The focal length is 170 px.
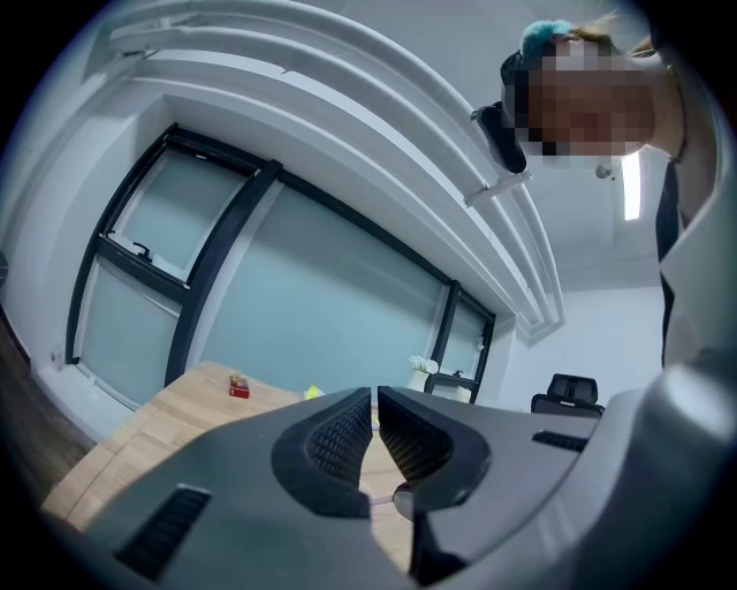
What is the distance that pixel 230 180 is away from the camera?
2.302 feet

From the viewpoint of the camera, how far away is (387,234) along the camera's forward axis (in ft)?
3.80

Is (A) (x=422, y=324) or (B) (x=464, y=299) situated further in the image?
(B) (x=464, y=299)

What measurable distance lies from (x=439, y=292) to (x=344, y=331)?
2.952 feet

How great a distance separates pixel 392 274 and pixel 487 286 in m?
0.87

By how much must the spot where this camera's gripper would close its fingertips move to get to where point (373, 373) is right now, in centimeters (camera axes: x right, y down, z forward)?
(1.4, 45.9, 99.0)

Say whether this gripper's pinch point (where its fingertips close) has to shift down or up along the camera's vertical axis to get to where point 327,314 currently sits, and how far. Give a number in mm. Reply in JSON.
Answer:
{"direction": "down", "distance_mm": 43}

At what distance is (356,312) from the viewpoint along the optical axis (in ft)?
3.49

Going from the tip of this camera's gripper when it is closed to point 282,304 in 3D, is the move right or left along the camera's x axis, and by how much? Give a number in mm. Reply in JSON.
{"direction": "left", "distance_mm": 474}

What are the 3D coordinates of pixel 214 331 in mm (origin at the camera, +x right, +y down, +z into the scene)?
(-779, 170, 689)

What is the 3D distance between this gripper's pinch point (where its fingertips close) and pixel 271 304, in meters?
0.90

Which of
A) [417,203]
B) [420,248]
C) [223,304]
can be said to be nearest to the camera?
[223,304]

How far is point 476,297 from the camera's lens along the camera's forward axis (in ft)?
5.32

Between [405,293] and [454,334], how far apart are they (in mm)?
685

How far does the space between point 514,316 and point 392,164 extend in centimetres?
193.6

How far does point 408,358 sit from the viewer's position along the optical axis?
4.082 ft

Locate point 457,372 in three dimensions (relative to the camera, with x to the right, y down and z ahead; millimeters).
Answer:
(848, 734, 1503)

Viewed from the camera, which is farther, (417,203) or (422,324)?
(422,324)

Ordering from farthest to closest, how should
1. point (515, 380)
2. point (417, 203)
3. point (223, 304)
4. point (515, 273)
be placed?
point (515, 380) > point (515, 273) > point (417, 203) > point (223, 304)

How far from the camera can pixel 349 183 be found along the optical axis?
2.728 feet

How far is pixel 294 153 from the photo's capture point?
0.70 m

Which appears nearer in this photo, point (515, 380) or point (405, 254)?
point (405, 254)

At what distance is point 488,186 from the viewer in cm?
73.4

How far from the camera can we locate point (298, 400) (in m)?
0.52

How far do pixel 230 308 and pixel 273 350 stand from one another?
0.31 m

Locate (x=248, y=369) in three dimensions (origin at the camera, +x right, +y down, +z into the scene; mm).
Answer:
(-635, 375, 755)

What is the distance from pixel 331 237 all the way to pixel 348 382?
35.35 inches
